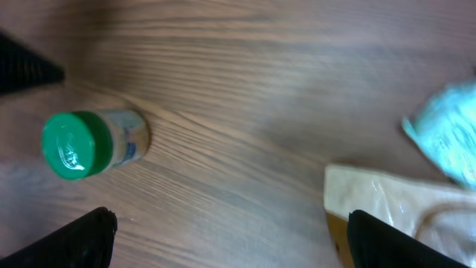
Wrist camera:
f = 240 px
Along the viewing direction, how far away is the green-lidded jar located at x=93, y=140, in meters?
It's about 0.217 m away.
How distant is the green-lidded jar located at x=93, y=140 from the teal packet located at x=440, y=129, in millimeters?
Looks like 291 mm.
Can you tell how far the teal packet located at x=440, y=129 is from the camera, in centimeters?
18.7 cm or so.
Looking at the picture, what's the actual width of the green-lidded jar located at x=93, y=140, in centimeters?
The green-lidded jar located at x=93, y=140: about 6.1 cm.
